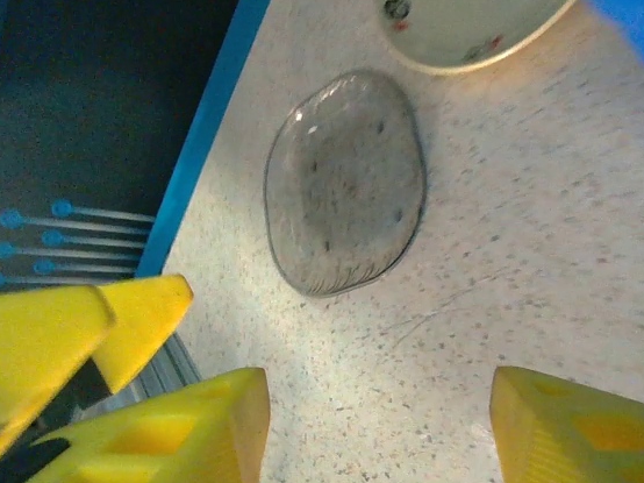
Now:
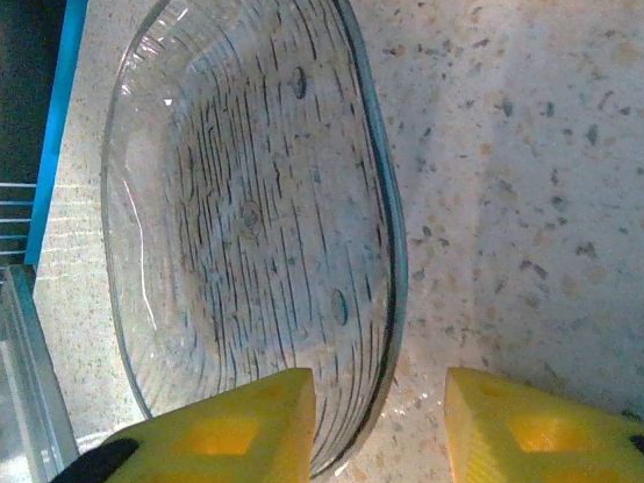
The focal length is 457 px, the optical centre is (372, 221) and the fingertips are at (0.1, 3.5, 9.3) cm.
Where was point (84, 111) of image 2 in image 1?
[222, 159]
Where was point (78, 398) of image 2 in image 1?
[204, 340]
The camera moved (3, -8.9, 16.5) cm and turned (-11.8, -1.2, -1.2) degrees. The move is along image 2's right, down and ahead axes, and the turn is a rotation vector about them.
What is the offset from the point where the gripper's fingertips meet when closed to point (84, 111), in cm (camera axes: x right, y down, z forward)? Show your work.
In image 1: (222, 159)
Lens distortion: small
With the camera's turn undone = (222, 159) rotated by (11.8, 1.2, 1.2) degrees = (227, 56)
Shift in x = 227 - 84 = 143 px
Pixels from centre = 227 - 372 = -145 px
Depth = (focal length · move right - pixels from centre · move ahead) / shift = (457 · 3 - (-145) · 16.5) / 143 = (1371 - (-2392.5)) / 143 = 3763.5 / 143 = 26.3 cm
Right of the camera ≈ -16.8 cm
Down from the camera ≈ -6.4 cm
Offset = (right, down, depth) - fingertips = (-16.8, -6.4, 26.3) - (0.1, 3.5, 9.3) = (-16.9, -9.9, 17.0) cm
Between the fingers? no
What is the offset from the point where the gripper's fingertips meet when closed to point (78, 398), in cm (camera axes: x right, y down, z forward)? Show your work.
In image 1: (204, 340)
Lens distortion: small
With the camera's turn undone = (204, 340) rotated by (11.8, 1.2, 1.2) degrees = (218, 240)
Shift in y = 240 - 398 = -158 px
Pixels from centre = 240 - 221 = 19 px
Depth = (focal length · move down - pixels from centre · move ahead) / shift = (457 · (-8.9) - 19 · 16.5) / (-158) = (-4067.3 - 313.5) / (-158) = -4380.8 / (-158) = 27.7 cm
Right of the camera ≈ -18.1 cm
Down from the camera ≈ 10.9 cm
Offset = (right, down, depth) - fingertips = (-18.1, 10.9, 27.7) - (0.1, 3.5, 9.3) = (-18.2, 7.4, 18.4) cm
Between the fingers? no
